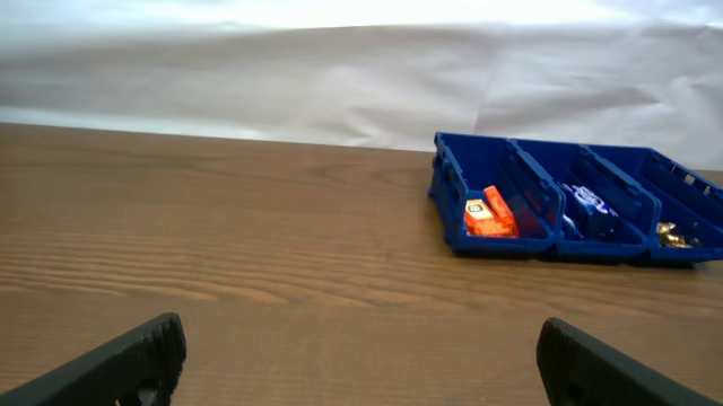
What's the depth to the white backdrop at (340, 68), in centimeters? Depth: 55.6 centimeters.
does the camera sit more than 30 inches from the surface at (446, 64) no
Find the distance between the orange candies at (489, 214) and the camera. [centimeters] It's roughly 40.7 centimeters from the lens.
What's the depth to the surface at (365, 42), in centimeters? About 53.6 centimeters from the camera.
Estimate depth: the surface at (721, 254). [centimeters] I'd estimate 38.1 centimeters.
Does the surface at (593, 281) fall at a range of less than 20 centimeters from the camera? no
